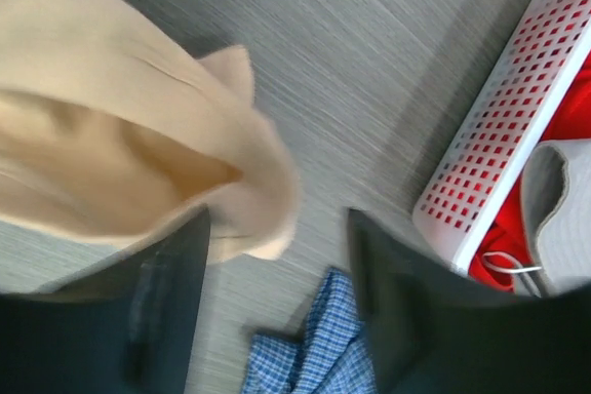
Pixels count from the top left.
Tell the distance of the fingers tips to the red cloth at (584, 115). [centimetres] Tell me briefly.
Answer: roughly 26.3 cm
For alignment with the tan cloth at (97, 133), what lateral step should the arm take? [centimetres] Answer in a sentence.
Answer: That's 9.3 cm left.
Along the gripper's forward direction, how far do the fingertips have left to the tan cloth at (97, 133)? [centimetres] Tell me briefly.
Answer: 6.0 cm ahead.
